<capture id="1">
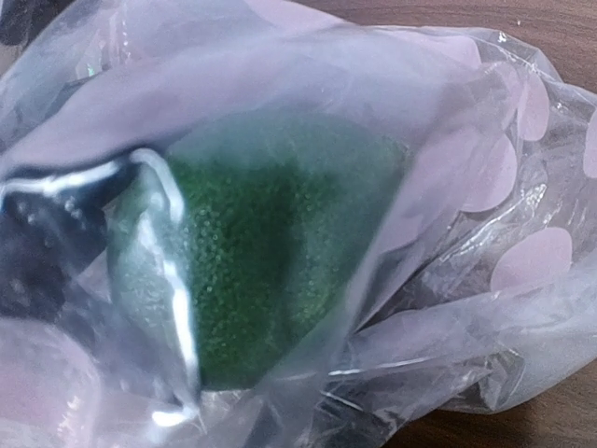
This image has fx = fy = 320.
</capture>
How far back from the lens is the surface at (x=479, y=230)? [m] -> 0.087 meters
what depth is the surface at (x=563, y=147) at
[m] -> 0.078 meters
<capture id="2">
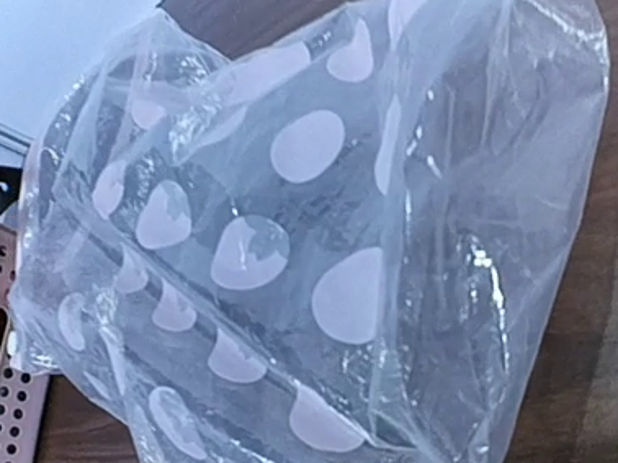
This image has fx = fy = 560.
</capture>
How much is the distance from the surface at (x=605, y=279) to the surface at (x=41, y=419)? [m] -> 0.430 meters
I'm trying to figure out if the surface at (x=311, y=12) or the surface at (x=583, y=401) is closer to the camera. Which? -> The surface at (x=583, y=401)
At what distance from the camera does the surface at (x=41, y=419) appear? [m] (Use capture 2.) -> 0.406 meters
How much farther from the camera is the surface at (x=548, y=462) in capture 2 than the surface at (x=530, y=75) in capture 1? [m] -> 0.040 meters
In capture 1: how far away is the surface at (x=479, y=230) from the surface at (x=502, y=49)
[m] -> 0.076 meters
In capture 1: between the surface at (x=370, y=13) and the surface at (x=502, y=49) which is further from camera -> The surface at (x=370, y=13)
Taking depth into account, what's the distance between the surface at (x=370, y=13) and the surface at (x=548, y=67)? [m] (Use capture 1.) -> 0.088 meters
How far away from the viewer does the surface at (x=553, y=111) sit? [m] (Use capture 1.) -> 0.082 meters
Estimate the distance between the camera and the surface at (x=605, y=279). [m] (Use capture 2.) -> 0.136 meters
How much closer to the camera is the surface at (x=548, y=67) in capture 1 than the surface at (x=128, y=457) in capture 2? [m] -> 0.200 meters
